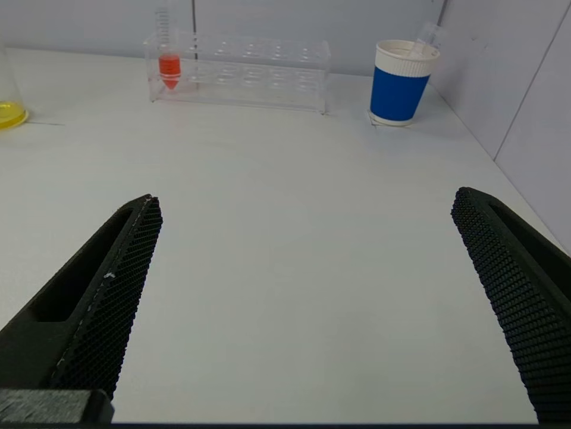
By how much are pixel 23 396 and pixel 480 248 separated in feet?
0.365

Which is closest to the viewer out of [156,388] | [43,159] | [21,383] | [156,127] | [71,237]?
[21,383]

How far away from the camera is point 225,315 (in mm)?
257

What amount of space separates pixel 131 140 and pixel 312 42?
0.374 m

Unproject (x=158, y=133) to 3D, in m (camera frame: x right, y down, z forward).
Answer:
(-0.148, -0.094, 0.447)

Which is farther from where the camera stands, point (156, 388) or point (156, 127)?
point (156, 127)

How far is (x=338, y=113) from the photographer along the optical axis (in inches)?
20.94

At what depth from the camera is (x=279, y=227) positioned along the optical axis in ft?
1.094

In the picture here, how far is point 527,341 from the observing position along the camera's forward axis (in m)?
0.089

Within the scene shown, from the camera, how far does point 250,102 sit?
0.531m

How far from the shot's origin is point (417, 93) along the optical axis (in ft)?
1.605

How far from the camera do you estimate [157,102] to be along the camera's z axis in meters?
0.516

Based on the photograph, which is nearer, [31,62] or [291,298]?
[291,298]

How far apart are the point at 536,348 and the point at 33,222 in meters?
0.347

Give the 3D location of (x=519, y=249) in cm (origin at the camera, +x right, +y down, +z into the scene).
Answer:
(5.8, 0.9, 9.6)

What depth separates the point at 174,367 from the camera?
224 mm

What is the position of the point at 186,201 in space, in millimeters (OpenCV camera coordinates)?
(-91, -12, 351)

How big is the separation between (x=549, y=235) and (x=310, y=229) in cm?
22.5

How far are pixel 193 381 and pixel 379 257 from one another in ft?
0.562

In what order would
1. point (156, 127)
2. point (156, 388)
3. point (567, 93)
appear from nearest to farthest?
point (156, 388) < point (567, 93) < point (156, 127)

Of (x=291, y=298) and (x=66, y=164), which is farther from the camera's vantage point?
(x=66, y=164)

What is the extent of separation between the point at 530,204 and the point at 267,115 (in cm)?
31.8

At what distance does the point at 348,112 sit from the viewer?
538 mm
